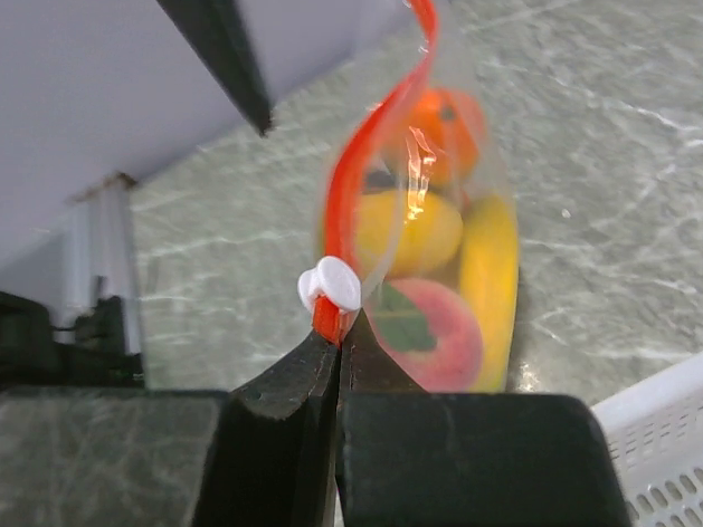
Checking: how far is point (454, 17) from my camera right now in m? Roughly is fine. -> 0.52
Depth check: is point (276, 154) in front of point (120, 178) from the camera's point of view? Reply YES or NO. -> YES.
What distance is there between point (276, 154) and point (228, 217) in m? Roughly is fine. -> 0.09
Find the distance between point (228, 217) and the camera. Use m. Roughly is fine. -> 0.51
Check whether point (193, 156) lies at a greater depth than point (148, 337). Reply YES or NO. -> YES.
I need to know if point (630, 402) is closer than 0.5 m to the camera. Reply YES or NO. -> YES.
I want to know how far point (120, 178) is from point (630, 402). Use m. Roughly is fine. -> 0.64
